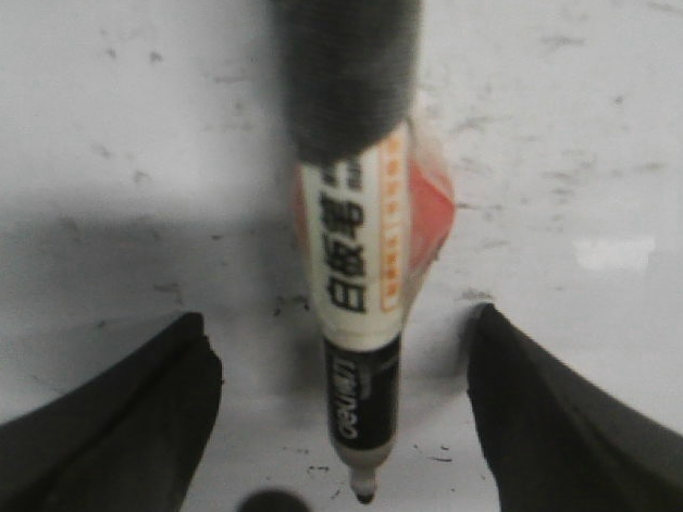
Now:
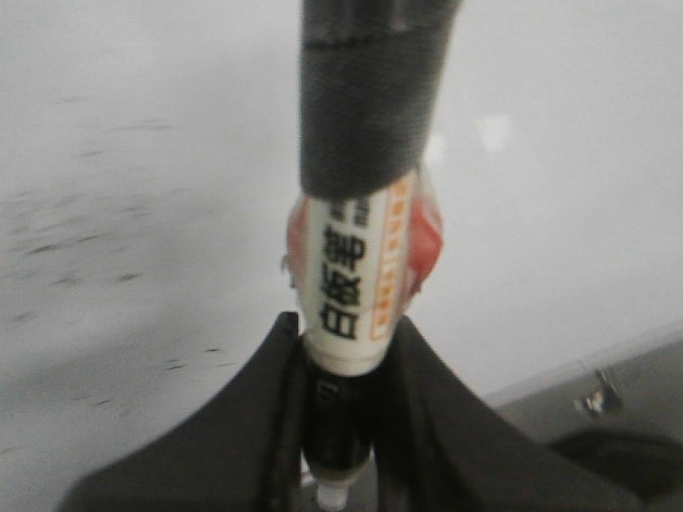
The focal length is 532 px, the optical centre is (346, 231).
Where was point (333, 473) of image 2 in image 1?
on the gripper
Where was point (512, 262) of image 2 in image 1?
out of view
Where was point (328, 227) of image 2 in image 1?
moved
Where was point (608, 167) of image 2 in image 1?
out of view
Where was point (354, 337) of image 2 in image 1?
moved
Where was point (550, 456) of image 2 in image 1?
on the gripper
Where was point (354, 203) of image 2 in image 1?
moved
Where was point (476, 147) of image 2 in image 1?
out of view
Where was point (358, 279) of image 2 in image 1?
moved
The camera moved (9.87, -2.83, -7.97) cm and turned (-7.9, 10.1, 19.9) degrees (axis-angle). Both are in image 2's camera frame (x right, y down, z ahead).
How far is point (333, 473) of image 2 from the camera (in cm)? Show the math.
Match in image 1: it moves with the camera, so can't triangulate
Depth ≈ 10.7 cm
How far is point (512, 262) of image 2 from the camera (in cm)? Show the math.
Match in image 1: out of view, so can't triangulate
Depth ≈ 28.4 cm
